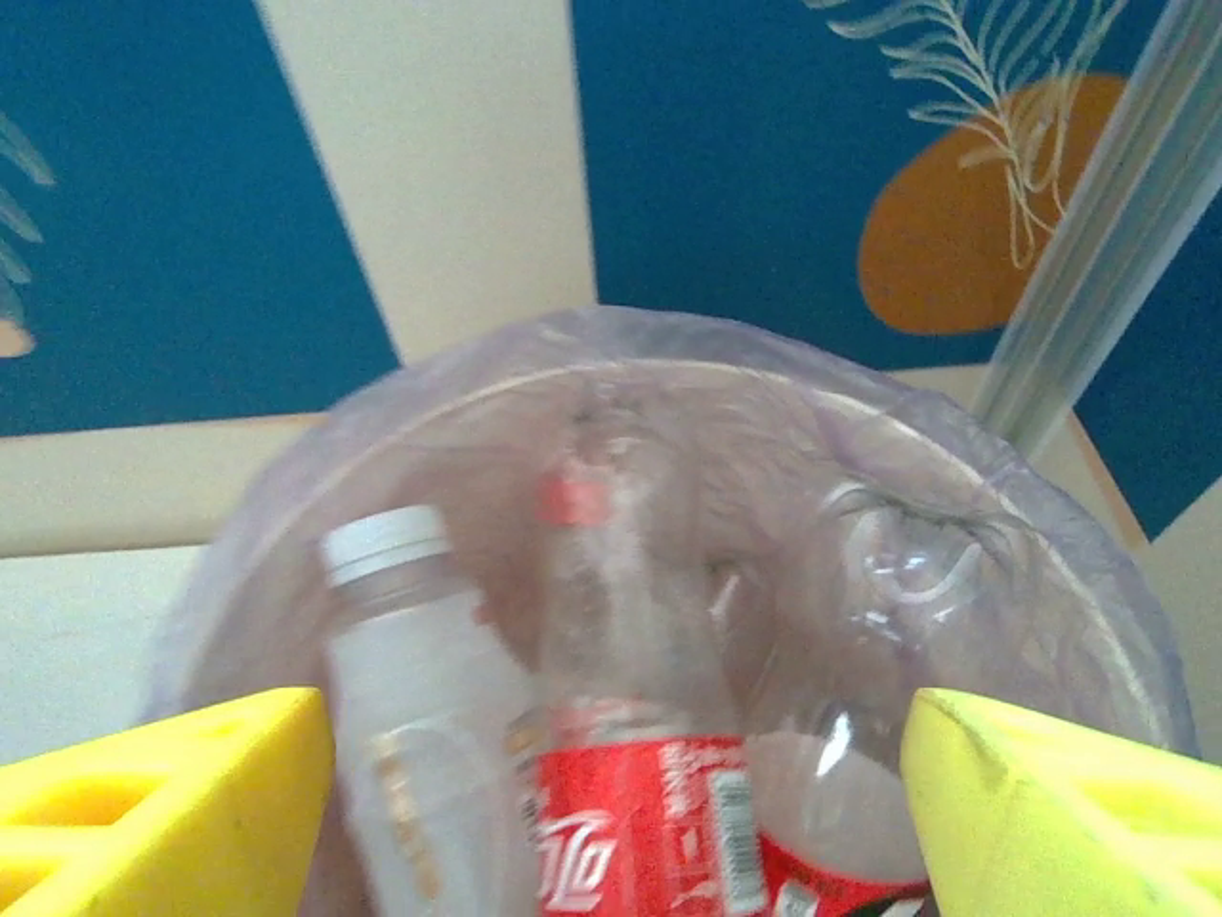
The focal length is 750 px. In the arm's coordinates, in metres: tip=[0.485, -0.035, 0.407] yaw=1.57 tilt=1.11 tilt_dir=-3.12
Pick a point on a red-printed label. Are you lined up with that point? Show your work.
Red-printed label: pixel (646, 826)
Going straight down, the gripper lands at: (636, 871)
Gap right in the image ≈ 0.003 m
Gap up in the image ≈ 0.010 m
Image right, in the arm's axes = (cos(yaw), sin(yaw)) = (cos(1.57), sin(1.57)) = (0.001, 1.000)
Image up, in the arm's axes = (-sin(yaw), cos(yaw)) = (-1.000, 0.001)
Move = gap right * image right + gap up * image up = 0.003 * (0.001, 1.000) + 0.010 * (-1.000, 0.001) = (-0.010, 0.003) m
Target = tip + move = (0.485, -0.035) + (-0.010, 0.003) = (0.475, -0.032) m
Distance to move = sqrt((-0.010)^2 + 0.003^2) = 0.010 m
Lined up (within 0.02 m)? 0.010 < 0.02, so yes
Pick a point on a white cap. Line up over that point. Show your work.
White cap: pixel (388, 539)
Going straight down, the gripper lands at: (636, 871)
Gap right in the image ≈ -0.079 m
Gap up in the image ≈ 0.095 m
Image right, in the arm's axes = (cos(yaw), sin(yaw)) = (cos(1.57), sin(1.57)) = (0.001, 1.000)
Image up, in the arm's axes = (-sin(yaw), cos(yaw)) = (-1.000, 0.001)
Move = gap right * image right + gap up * image up = -0.079 * (0.001, 1.000) + 0.095 * (-1.000, 0.001) = (-0.095, -0.079) m
Target = tip + move = (0.485, -0.035) + (-0.095, -0.079) = (0.390, -0.114) m
Distance to move = sqrt((-0.095)^2 + (-0.079)^2) = 0.124 m
Lined up before the move (within 0.02 m)? 0.124 >= 0.02, so no
